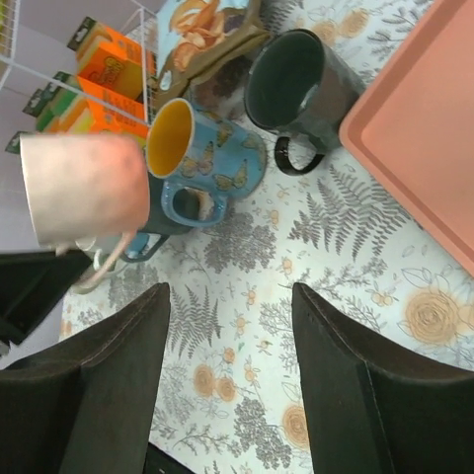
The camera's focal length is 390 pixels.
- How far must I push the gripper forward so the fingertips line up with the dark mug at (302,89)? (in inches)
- 11.9 in
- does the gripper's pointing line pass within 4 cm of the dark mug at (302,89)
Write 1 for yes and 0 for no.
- 0
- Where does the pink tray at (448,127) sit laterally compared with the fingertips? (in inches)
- 6.8 in right
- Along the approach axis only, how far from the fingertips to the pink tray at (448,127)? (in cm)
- 18.5 cm
